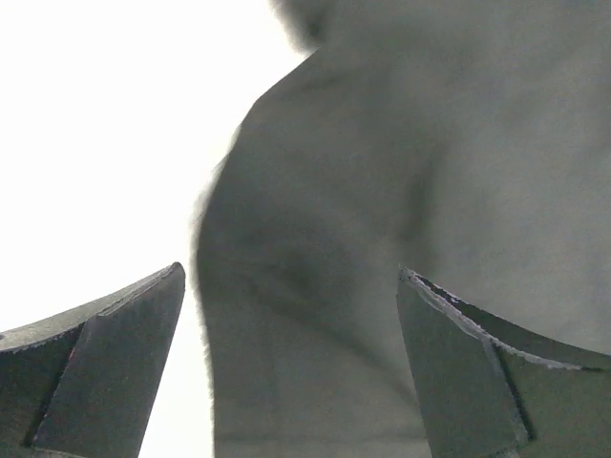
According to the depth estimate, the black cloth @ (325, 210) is 22.1 centimetres from the camera.
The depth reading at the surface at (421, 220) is 23.9 centimetres.
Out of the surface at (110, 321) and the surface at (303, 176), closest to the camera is the surface at (110, 321).
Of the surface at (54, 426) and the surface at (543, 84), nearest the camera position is the surface at (54, 426).
